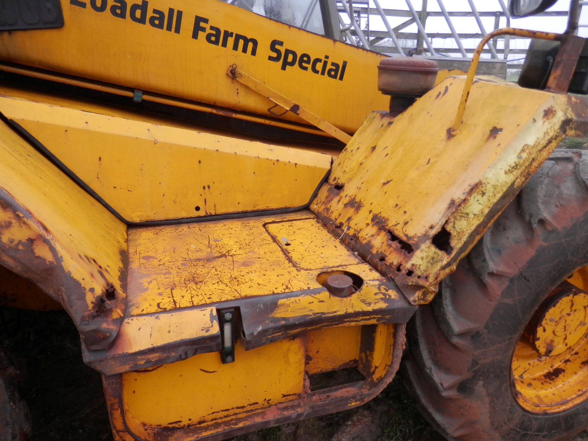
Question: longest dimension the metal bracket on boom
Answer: Around 2.0ft long.

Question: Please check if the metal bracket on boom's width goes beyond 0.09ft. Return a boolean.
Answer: true

